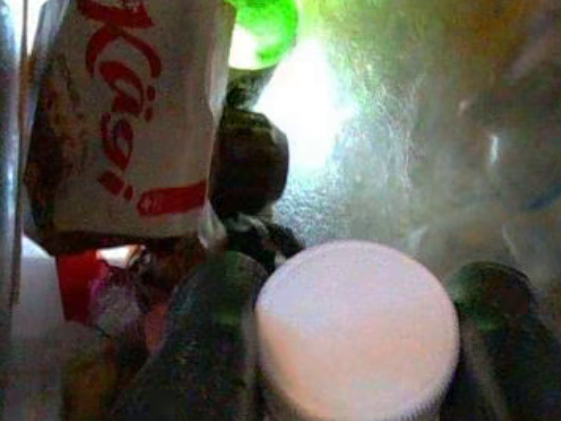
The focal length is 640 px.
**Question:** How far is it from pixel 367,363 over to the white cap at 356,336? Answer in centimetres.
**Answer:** 0.4 cm

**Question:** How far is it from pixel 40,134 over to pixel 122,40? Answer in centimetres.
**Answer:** 8.2 cm

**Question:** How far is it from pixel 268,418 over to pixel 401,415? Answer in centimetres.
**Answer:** 1.8 cm

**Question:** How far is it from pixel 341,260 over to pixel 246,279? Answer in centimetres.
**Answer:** 1.4 cm

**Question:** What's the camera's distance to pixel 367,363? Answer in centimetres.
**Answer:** 8.2 cm

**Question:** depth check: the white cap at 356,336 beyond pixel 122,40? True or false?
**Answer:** False

